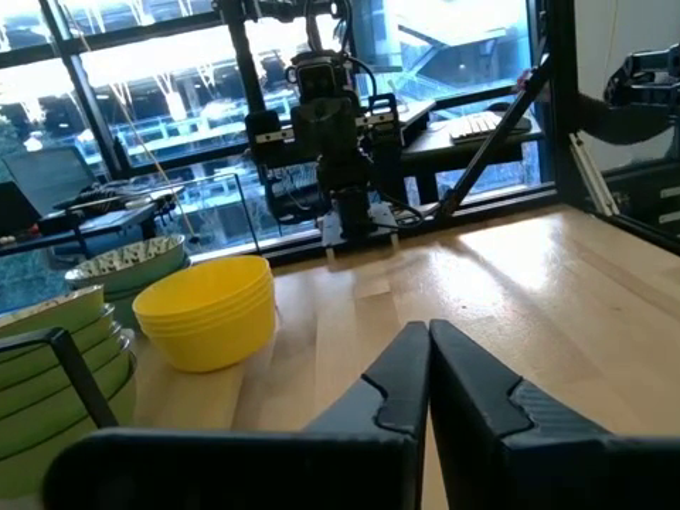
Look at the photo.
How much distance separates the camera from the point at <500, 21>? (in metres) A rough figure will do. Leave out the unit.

3.1

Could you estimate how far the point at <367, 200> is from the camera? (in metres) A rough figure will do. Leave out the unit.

0.8

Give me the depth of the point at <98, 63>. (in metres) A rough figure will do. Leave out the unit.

3.1

